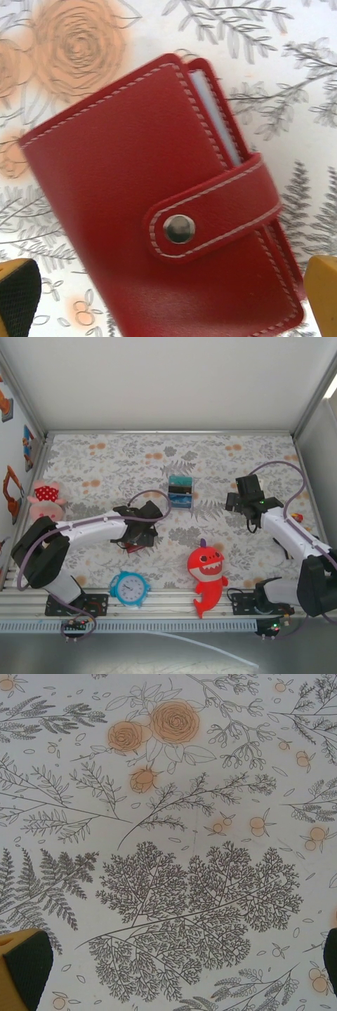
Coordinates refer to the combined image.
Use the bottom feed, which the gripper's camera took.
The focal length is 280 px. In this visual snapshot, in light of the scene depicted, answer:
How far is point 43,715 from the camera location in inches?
8.74

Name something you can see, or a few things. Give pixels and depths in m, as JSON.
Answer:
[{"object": "table cover", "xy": [186, 814], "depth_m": 0.207}]

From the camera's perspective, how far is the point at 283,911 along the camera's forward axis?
0.635 ft

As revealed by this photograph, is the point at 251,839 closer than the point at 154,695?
Yes

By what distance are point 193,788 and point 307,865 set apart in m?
0.103

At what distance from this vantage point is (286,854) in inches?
7.93

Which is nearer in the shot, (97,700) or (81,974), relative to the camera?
(81,974)

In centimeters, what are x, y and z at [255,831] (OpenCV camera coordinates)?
(6.6, -0.8, 20.5)

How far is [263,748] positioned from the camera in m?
0.218

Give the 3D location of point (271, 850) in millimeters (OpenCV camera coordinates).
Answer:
(77, 6, 202)

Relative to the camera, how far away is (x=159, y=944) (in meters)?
0.190

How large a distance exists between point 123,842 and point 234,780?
0.097m

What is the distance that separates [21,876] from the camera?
198 millimetres

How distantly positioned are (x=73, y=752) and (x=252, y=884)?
16.7 centimetres

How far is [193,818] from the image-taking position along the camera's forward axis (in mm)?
207

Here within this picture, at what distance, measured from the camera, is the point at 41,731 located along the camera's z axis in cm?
22.0

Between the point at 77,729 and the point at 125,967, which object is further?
the point at 77,729

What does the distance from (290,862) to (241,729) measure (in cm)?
11.4
